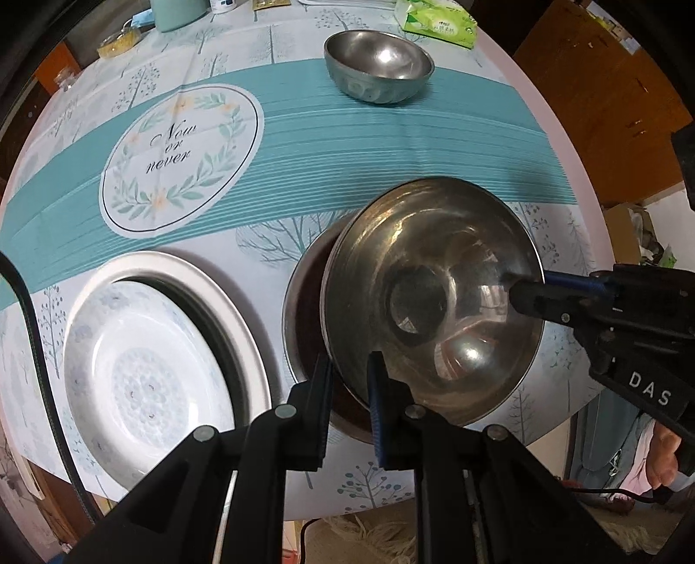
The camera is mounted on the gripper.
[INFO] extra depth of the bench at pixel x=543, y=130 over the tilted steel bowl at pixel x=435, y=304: 11.8 cm
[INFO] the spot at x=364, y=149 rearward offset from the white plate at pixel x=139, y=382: 6.3 cm
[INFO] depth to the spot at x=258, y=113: 21.5 cm
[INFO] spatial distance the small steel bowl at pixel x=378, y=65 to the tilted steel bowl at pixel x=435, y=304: 25.8 cm
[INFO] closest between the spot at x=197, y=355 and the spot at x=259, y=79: the spot at x=197, y=355
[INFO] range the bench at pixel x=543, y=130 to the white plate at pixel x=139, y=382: 57.8 cm
